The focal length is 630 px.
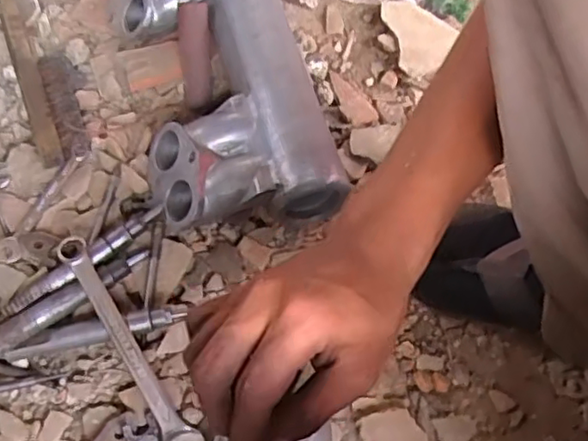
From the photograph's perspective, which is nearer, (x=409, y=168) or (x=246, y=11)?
(x=409, y=168)

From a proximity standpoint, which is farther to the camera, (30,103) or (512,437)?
(30,103)

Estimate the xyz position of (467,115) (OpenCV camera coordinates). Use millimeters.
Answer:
(94, -57, 354)

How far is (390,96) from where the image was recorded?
679 millimetres

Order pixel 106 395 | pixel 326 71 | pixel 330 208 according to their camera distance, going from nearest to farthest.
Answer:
pixel 106 395 → pixel 330 208 → pixel 326 71

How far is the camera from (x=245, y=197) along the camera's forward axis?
541 millimetres

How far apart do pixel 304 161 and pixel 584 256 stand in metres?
0.24

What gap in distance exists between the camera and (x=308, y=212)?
564mm

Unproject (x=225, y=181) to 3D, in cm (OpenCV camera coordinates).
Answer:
(-5.9, -3.3, 54.3)

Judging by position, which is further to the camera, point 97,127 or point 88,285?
point 97,127

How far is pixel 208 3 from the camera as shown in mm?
611

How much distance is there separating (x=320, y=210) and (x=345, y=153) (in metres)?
0.09

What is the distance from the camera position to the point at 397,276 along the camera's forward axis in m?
0.34

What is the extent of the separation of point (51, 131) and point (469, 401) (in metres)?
0.44

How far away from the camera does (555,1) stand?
222mm

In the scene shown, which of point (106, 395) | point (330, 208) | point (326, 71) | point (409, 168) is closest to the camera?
point (409, 168)

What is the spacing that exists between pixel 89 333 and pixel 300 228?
8.12 inches

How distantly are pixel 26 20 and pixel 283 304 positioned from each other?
1.778 ft

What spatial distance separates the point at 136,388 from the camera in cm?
50.3

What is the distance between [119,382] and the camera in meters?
0.51

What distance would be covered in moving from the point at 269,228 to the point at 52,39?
33.9cm

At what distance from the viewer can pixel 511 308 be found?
1.696 ft

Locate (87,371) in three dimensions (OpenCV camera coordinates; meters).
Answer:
(-0.170, 0.124, 0.509)
